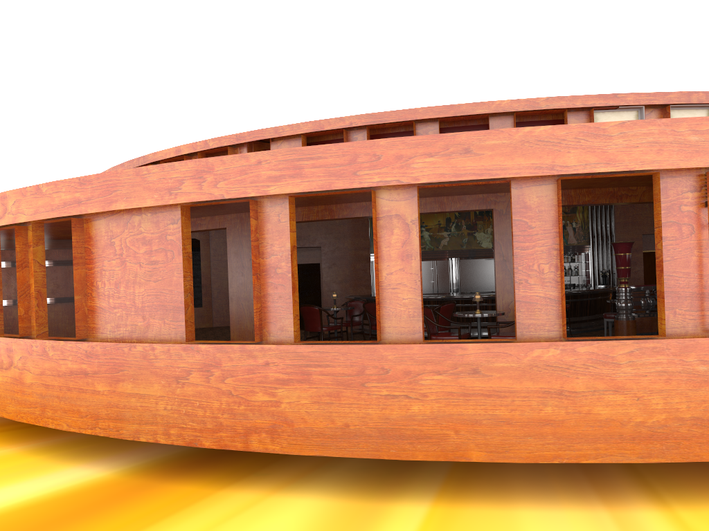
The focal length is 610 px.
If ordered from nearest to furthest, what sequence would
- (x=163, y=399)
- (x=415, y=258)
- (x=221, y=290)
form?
(x=415, y=258)
(x=163, y=399)
(x=221, y=290)

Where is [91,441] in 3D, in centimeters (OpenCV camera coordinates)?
(-362, 230, 843)

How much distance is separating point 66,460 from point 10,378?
4.47ft

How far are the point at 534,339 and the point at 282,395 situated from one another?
2.44 m

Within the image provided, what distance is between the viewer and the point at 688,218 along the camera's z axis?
547 cm

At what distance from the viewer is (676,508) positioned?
539 cm

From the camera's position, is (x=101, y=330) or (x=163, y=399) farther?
(x=101, y=330)

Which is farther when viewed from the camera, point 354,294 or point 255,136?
point 354,294

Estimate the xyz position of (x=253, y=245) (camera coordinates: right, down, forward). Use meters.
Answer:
(-1.01, -0.28, 6.17)

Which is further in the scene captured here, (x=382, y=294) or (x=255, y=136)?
(x=255, y=136)

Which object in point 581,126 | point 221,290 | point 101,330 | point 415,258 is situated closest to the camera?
point 581,126

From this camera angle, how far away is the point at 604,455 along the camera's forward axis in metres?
5.34

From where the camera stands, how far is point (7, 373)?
8.00m

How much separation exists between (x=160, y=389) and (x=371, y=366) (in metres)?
2.38

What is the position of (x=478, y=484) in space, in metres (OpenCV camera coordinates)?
(1.24, 2.12, 6.18)

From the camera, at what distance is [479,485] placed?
6155 millimetres

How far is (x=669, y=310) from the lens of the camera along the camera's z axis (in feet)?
18.0

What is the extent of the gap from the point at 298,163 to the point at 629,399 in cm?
366

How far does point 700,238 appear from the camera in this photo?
17.9 feet

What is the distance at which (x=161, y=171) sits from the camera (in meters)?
6.46

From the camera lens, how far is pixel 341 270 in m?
17.2

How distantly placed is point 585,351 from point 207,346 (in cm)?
363

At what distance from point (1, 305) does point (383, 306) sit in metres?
5.82
